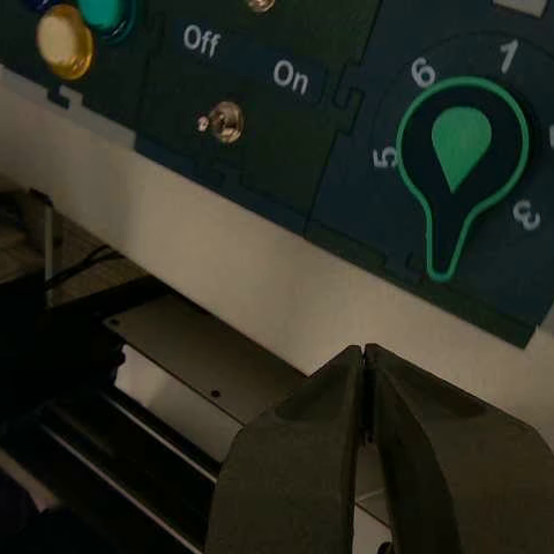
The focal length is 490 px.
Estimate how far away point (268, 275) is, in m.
0.328
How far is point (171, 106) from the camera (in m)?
0.223
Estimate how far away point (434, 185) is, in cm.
16.1
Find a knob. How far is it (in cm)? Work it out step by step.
Position in the image: (463, 149)
Edge pixels: (398, 134), (495, 202)
Size in the image = sqrt((495 - 398)**2 + (202 - 134)**2) = 118 px
True size ~ 3.9 cm
Depth = focal length * true size / size in the image = 490 * 3.9 / 118 = 16.2 cm
